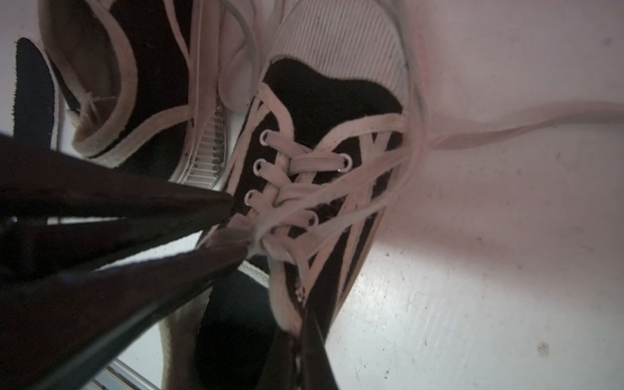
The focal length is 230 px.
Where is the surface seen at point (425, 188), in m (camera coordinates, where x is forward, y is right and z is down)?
(0.145, 0.070, -0.004)

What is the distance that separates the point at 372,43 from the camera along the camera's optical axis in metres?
0.120

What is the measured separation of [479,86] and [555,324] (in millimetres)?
131

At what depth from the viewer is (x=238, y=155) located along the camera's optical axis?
0.132 m

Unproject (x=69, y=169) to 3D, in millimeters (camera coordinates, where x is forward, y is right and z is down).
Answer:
(59, -66, -6)

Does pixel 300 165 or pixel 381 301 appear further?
pixel 381 301

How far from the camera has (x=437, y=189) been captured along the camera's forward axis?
0.143m

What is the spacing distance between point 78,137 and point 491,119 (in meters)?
0.227

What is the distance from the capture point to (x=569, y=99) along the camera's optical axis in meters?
0.122

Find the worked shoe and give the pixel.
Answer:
[232,323]

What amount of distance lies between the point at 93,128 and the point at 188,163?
0.052m

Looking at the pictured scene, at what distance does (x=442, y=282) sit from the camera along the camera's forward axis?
0.488ft

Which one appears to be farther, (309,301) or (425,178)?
(425,178)

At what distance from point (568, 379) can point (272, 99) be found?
0.221 m

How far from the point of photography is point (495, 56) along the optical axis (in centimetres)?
12.8

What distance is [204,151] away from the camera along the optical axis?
16.8cm

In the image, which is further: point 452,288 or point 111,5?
point 452,288

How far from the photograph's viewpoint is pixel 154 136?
0.440 ft
